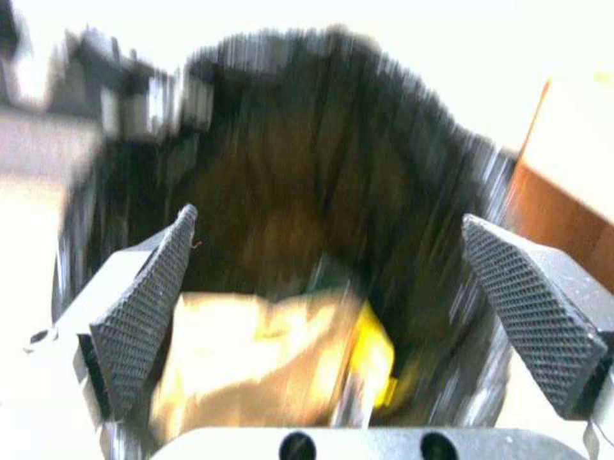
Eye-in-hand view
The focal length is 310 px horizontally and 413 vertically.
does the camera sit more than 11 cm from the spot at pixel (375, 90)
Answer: Yes
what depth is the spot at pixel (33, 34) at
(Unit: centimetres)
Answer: The spot at pixel (33, 34) sits about 14.9 cm away.
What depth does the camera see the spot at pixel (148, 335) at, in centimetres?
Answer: It's roughly 9.1 cm from the lens.
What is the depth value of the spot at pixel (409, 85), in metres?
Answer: About 0.210 m.
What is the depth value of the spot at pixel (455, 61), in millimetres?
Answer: 703 mm.
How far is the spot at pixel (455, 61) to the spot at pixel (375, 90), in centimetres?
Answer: Estimated: 59.7 cm.
